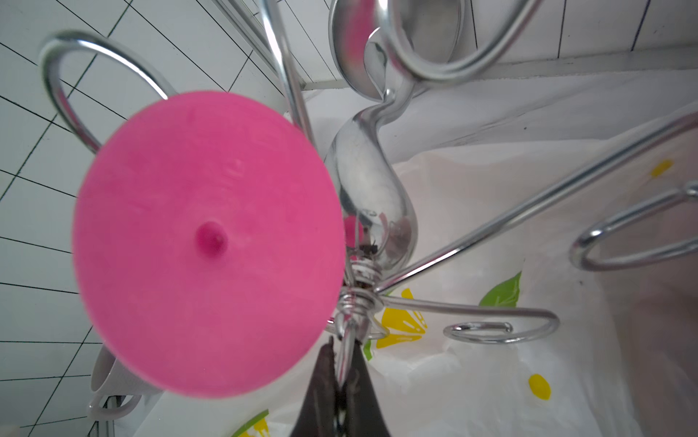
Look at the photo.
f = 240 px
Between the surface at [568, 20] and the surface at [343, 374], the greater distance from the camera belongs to the surface at [568, 20].
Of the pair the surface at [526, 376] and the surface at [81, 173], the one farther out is the surface at [81, 173].
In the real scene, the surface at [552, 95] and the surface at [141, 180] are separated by 32.6 cm, point to point.
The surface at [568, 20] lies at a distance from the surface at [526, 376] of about 29.1 cm.
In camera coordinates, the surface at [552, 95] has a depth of 23.6 cm.
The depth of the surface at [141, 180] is 6.4 cm.
